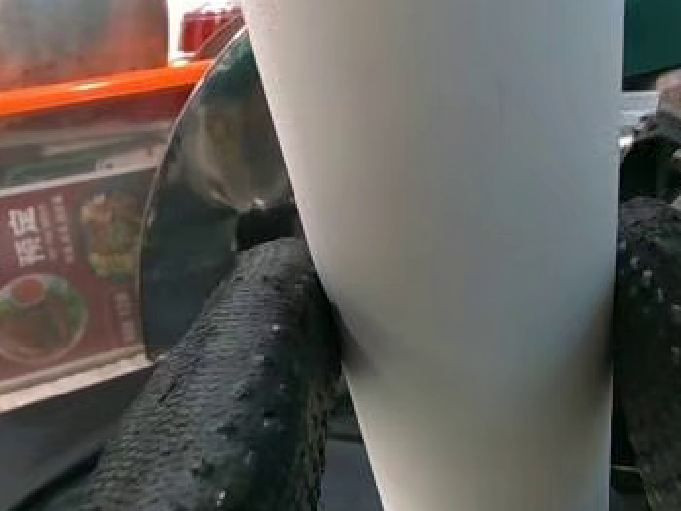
[request] Is it the case that the spot at (157,439) lies farther from the camera than the spot at (106,81)?
[reply] no
[request] depth of the spot at (364,255)
In m, please. Round it. Number only.
[reply] 0.08
[request] Distance of the spot at (173,365) from the lens? In m, please. Round it. Number only.
[reply] 0.07
[request] How far does the spot at (439,114) lie from the point of view of this shot? In m, please. Round it. Number only.
[reply] 0.07
[request] Compute the norm of the vector from the spot at (364,255) to the spot at (106,81). In m, please. Round it. Number only.
[reply] 0.75
[request] How far away from the viewer does the spot at (304,91) sit? In m, please. Round it. Number only.
[reply] 0.07
[request] how far between the spot at (173,365) and the spot at (157,439)
In m, please. Round it. Number only.
[reply] 0.01
[request] Please tell me the depth of the spot at (296,325) as seen from the camera. In m, please. Round it. Number only.
[reply] 0.08
